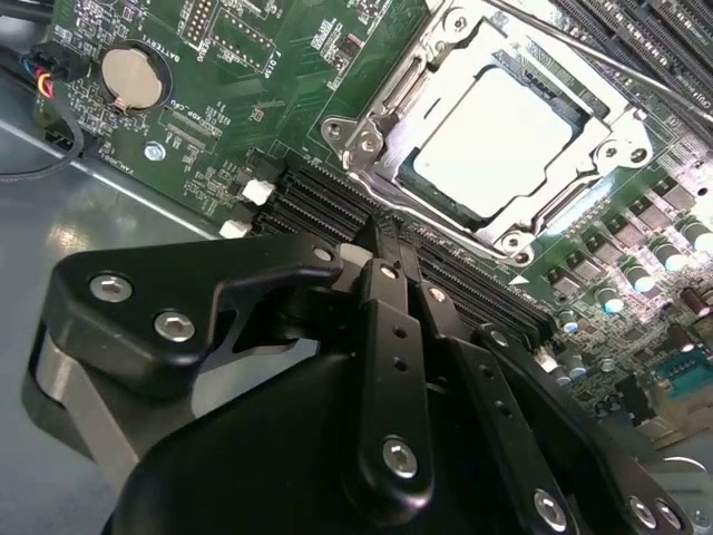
Which is farther out, point (178,210) or point (641,368)? Use a full sentence.
=> Of point (178,210) and point (641,368), the camera is farther from point (641,368).
How far is it from point (448,327) over to point (22,114)? Use a full sentence.
=> Measured point to point, point (448,327) and point (22,114) are 17.3 centimetres apart.
How far do you reckon point (654,84) is from point (495,329)? Use a full sentence.
=> Going straight from point (654,84) to point (495,329) covers 9.8 centimetres.
